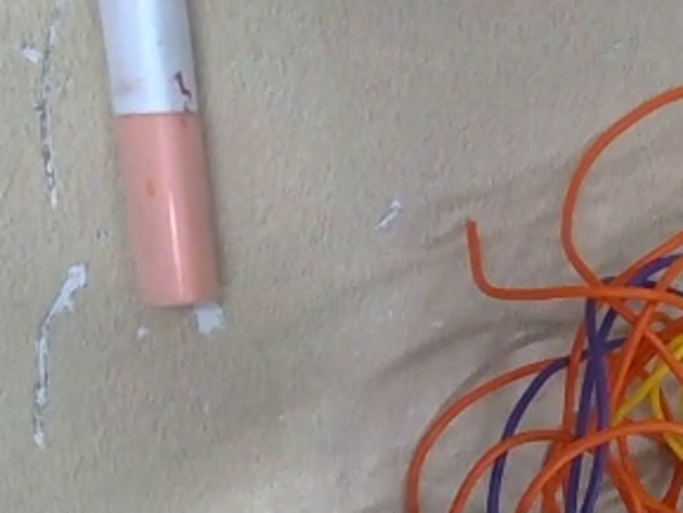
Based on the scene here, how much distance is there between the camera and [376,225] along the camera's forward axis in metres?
0.190

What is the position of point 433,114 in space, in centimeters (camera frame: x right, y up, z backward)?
(1.7, 2.6, -19.0)

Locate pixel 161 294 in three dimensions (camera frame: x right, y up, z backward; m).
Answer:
(-0.028, -0.007, -0.174)

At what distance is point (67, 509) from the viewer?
0.182m

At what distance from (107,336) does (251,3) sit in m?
0.061

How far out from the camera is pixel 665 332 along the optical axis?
0.190 meters

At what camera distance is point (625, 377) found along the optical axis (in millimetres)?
183

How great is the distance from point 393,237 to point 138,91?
1.98 inches

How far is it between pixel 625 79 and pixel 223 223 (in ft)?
0.271

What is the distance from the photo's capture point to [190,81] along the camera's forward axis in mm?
174

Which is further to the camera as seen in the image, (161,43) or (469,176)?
(469,176)

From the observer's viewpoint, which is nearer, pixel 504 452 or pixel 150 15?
pixel 150 15

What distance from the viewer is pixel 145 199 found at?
0.563 ft

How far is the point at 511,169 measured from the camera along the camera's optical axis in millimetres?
195

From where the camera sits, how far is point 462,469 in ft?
0.651

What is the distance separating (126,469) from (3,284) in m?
0.036

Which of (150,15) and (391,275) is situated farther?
(391,275)

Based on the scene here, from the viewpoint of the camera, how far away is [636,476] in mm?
200

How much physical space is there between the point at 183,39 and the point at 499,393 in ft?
0.281

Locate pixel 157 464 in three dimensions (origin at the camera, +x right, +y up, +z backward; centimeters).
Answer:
(-3.1, -3.7, -18.5)
